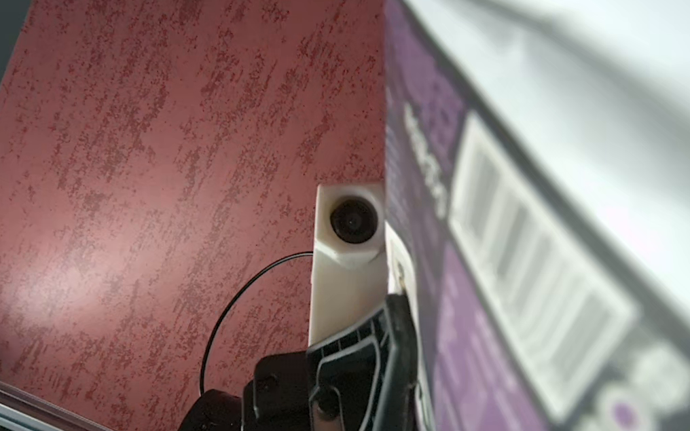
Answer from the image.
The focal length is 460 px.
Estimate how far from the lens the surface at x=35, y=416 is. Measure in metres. It's about 0.696 metres away.
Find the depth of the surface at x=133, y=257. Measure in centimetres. That's 67.3 centimetres.
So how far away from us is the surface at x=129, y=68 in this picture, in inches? I'd say 24.9 inches.
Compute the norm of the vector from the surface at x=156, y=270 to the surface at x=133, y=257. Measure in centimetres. That's roughly 3.2 centimetres.
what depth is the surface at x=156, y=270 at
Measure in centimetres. Depth: 67.4 centimetres.
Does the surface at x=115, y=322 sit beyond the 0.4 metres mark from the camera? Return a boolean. True
